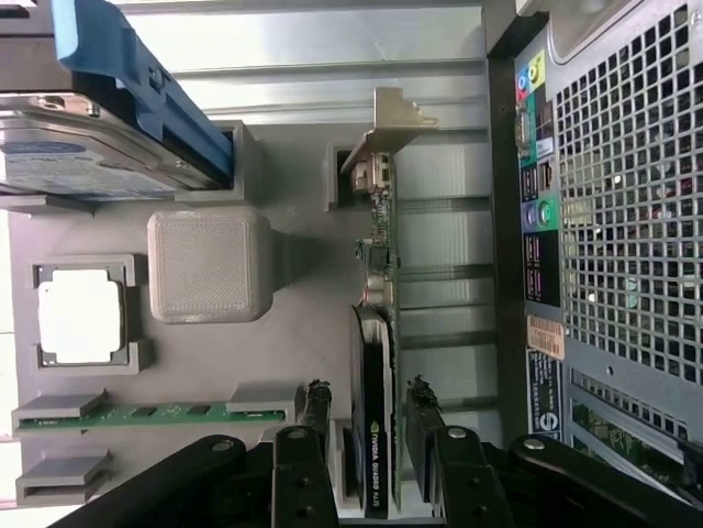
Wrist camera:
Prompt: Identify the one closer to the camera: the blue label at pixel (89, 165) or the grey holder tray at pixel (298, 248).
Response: The blue label.

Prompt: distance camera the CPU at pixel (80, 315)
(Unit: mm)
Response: 225 millimeters.

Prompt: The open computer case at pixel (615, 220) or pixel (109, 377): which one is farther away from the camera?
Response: Pixel (109, 377).

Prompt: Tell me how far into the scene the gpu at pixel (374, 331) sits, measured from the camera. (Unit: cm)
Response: 17.3 centimeters.

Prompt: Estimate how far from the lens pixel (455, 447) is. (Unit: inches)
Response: 3.9 inches.

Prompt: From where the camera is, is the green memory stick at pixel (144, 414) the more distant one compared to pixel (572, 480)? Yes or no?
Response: Yes.

